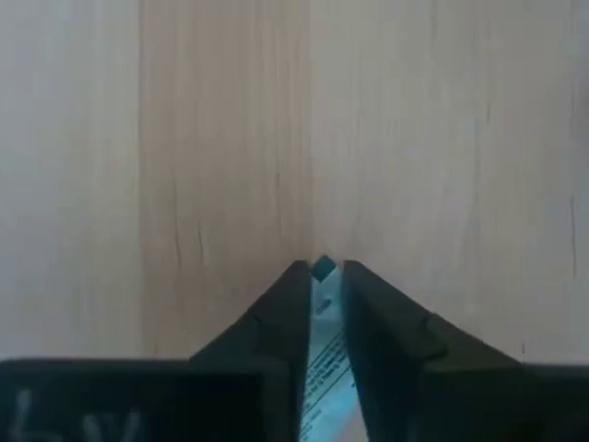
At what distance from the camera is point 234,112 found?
10.7cm

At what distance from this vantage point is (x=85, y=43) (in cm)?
10.5

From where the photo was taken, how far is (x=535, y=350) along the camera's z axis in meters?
0.11

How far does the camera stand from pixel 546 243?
0.11 m

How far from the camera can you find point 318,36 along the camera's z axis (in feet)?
0.36

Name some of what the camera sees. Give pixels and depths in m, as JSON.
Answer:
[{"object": "pale green-white flat packet", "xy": [322, 356], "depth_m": 0.104}]

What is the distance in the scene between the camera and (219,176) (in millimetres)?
106

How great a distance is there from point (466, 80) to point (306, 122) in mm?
47

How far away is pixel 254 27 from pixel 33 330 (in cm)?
10.1

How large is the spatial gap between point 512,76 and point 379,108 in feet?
0.13

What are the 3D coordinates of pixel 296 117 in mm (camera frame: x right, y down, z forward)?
(0, -28, 108)

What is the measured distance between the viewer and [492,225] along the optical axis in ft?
0.36

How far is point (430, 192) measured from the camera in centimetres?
10.9

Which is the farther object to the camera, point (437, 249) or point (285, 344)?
point (437, 249)

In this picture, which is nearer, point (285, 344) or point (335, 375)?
point (285, 344)

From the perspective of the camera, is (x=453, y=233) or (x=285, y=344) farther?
(x=453, y=233)

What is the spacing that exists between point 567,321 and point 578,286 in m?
0.01

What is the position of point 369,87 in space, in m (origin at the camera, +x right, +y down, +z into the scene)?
(0.021, -0.037, 0.110)
